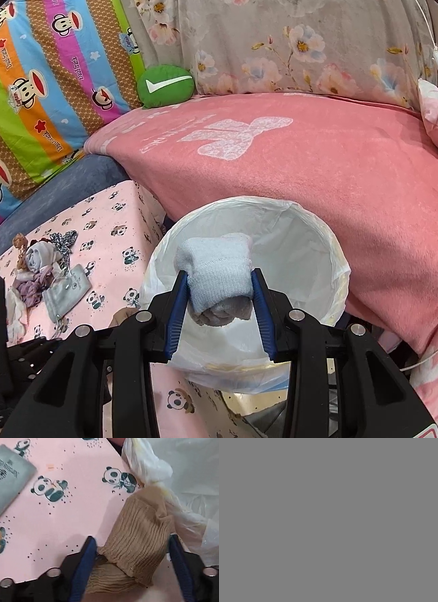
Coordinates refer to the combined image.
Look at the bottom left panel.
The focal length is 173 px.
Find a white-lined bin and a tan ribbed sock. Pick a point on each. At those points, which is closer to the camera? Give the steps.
White-lined bin: at (203, 480), depth ≈ 37.5 cm
Tan ribbed sock: at (138, 533), depth ≈ 11.8 cm
Depths: 11.8 < 37.5
Closer to the camera: tan ribbed sock
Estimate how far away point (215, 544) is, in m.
0.139
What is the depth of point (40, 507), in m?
0.137
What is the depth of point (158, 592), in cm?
12.2
